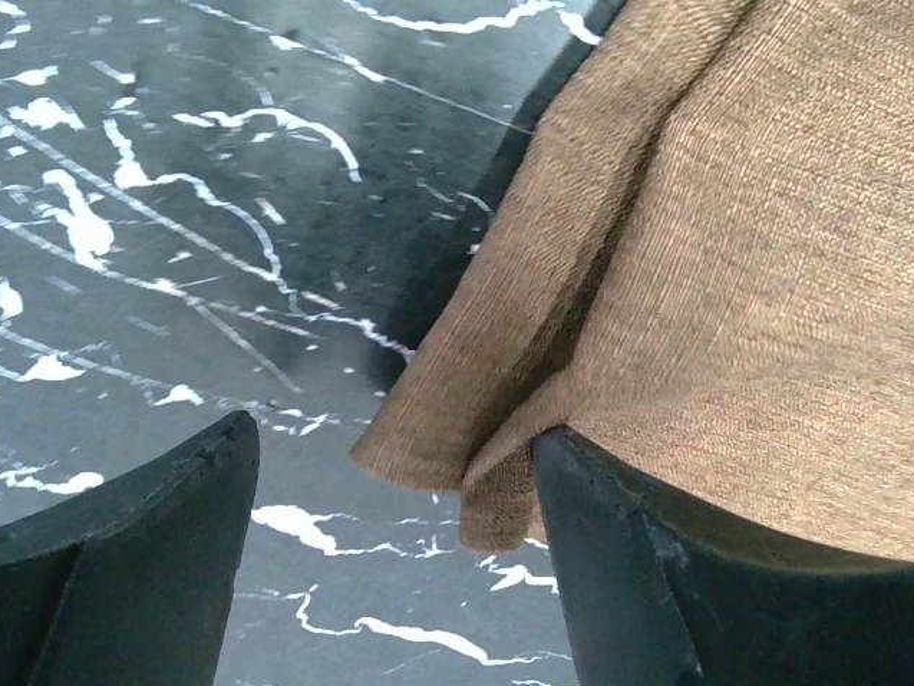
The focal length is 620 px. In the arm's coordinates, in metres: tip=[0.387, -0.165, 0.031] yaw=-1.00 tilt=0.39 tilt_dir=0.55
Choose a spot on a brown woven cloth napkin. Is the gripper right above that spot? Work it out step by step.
Brown woven cloth napkin: at (771, 175)
Spot straight below the gripper: (393, 424)
Gap right in the picture ≈ 0.075 m
Gap up in the picture ≈ 0.060 m
Picture right, in the arm's axes = (cos(yaw), sin(yaw)) = (cos(-1.00), sin(-1.00)) = (0.540, -0.841)
Picture up, in the arm's axes = (-sin(yaw), cos(yaw)) = (0.841, 0.540)
Move = gap right × picture right + gap up × picture up = 0.075 × (0.540, -0.841) + 0.060 × (0.841, 0.540) = (0.091, -0.031) m
Target = tip + move = (0.387, -0.165) + (0.091, -0.031) = (0.478, -0.196) m
Length of the move = √(0.091² + (-0.031)²) = 0.096 m
Lined up (within 0.02 m)? 0.096 ≥ 0.02, so no
